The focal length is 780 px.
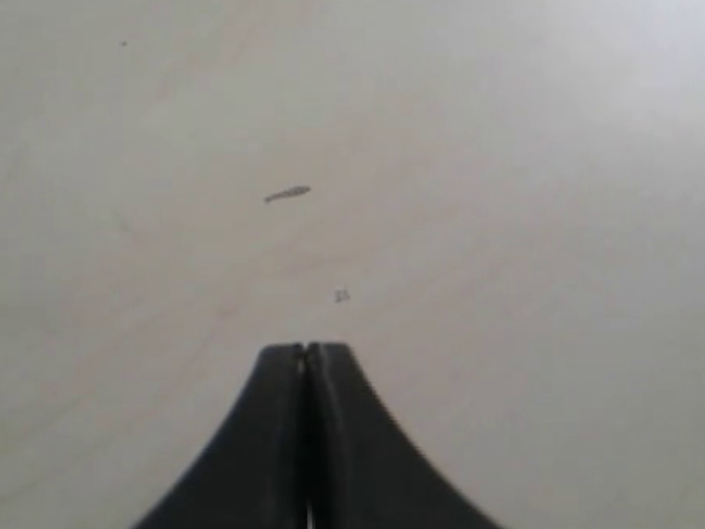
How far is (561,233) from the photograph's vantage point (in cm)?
24.1

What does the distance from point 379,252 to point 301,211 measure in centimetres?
2.5

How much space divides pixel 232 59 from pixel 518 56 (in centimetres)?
9.5

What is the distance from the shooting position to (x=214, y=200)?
0.21 m

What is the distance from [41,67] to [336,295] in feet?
0.33

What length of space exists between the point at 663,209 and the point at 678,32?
0.07 m

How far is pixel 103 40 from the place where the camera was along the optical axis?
0.21 m

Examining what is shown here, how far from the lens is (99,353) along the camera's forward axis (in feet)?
0.63

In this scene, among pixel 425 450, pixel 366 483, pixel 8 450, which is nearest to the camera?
pixel 366 483

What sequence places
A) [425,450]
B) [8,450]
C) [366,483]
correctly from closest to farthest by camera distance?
1. [366,483]
2. [8,450]
3. [425,450]

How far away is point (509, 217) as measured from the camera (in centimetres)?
23.7

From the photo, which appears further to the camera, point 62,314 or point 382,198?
point 382,198

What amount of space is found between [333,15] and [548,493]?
149 millimetres

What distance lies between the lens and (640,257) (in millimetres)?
249

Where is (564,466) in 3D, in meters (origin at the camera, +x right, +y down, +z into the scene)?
(0.057, 0.054, 0.222)

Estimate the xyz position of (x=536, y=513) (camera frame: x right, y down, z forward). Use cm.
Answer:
(4.8, 6.5, 21.7)

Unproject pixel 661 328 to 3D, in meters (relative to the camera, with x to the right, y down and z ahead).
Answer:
(0.091, 0.018, 0.244)

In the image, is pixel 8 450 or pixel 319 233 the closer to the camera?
pixel 8 450

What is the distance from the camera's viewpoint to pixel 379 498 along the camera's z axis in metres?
0.08

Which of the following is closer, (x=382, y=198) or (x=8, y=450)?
(x=8, y=450)

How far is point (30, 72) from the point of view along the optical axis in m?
0.20

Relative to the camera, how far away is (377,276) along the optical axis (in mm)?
218

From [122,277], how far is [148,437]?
1.58 inches
